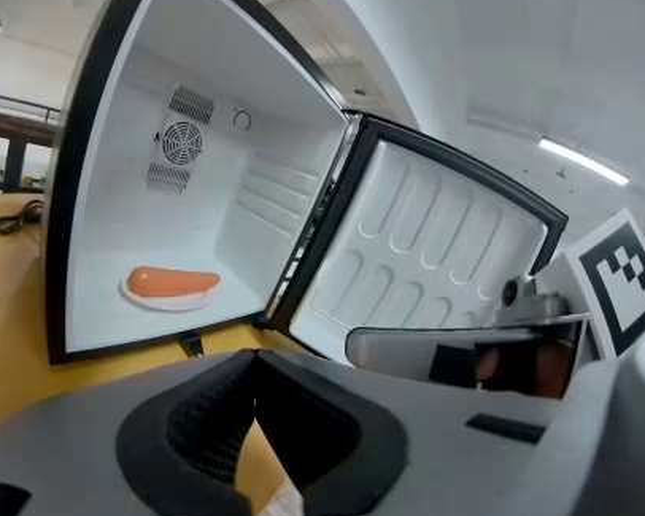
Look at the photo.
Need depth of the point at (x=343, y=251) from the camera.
The point at (x=343, y=251) has a depth from the camera of 43.9 cm.
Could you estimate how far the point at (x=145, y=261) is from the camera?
From the lens, the point at (x=145, y=261) is about 37.3 cm away.
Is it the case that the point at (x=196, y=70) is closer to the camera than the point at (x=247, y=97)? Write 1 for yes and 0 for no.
1
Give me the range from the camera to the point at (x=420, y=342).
Relative to the camera, the point at (x=420, y=342) sits at a depth of 16.7 cm.
